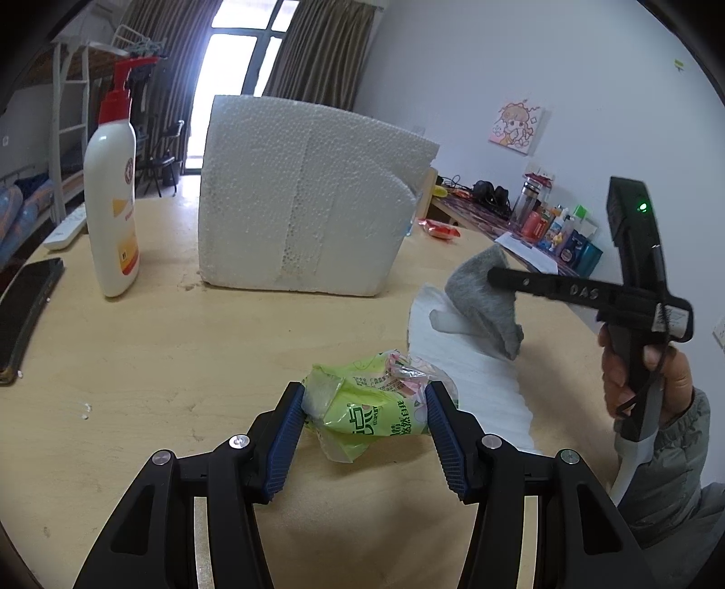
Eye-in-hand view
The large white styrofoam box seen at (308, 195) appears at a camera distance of 7.5 in.
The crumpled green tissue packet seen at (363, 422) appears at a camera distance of 3.8 in.
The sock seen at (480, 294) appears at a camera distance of 9.3 in.
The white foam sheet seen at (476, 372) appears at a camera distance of 9.1 in.
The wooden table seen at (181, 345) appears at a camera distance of 6.5 in.
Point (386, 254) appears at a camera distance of 9.7 in.
